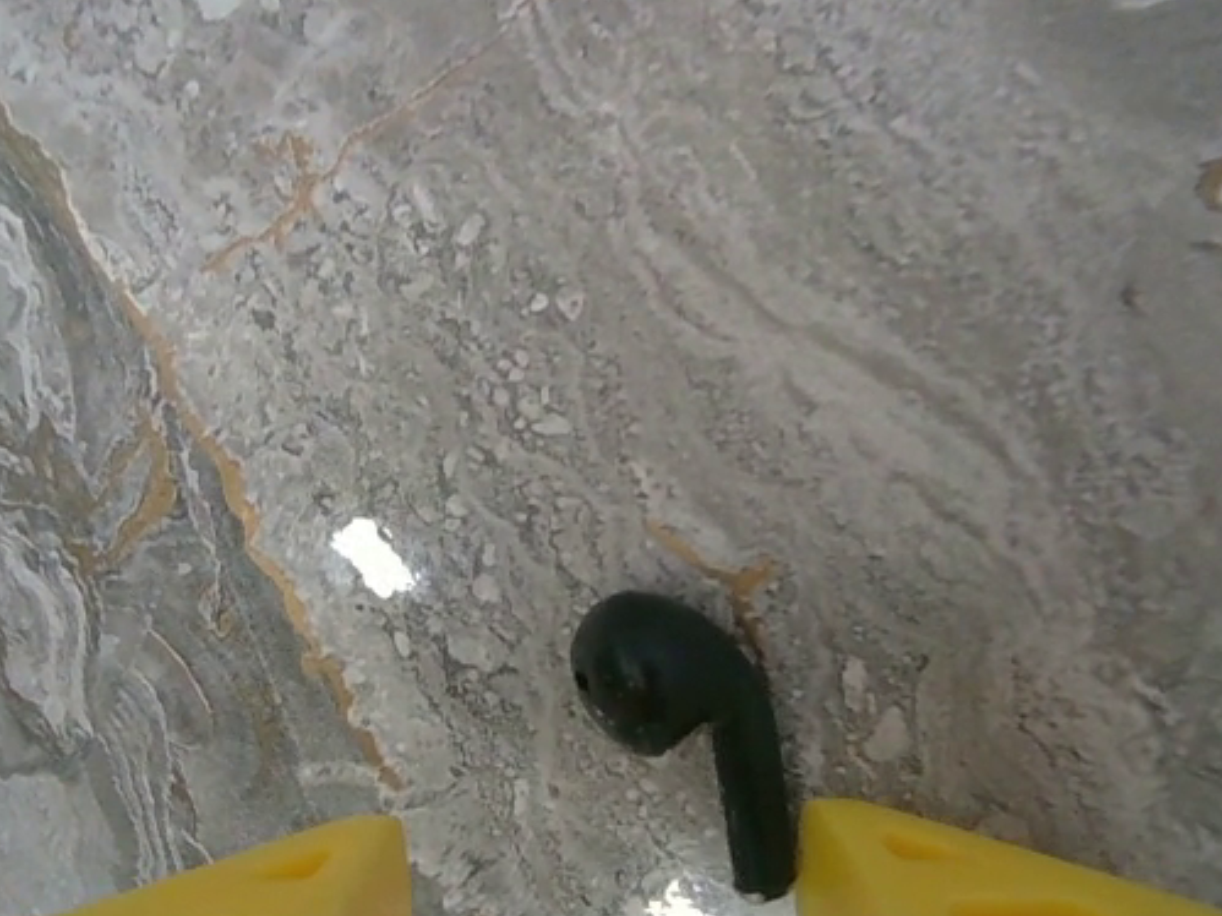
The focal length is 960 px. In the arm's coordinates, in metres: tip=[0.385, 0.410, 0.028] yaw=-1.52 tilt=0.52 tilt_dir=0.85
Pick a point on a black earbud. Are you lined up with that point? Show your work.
Black earbud: at (655, 669)
Spot straight below the gripper: (634, 813)
Offset right in the picture ≈ 0.005 m
Offset up in the picture ≈ 0.018 m
Picture right, in the arm's axes = (cos(yaw), sin(yaw)) = (cos(-1.52), sin(-1.52)) = (0.051, -0.999)
Picture up, in the arm's axes = (-sin(yaw), cos(yaw)) = (0.999, 0.051)
Move = offset right × picture right + offset up × picture up = 0.005 × (0.051, -0.999) + 0.018 × (0.999, 0.051) = (0.018, -0.004) m
New position = tip + move = (0.385, 0.410) + (0.018, -0.004) = (0.403, 0.406) m
Distance to move = √(0.018² + (-0.004)²) = 0.018 m
Lined up (within 0.02 m)? 0.018 < 0.02, so yes
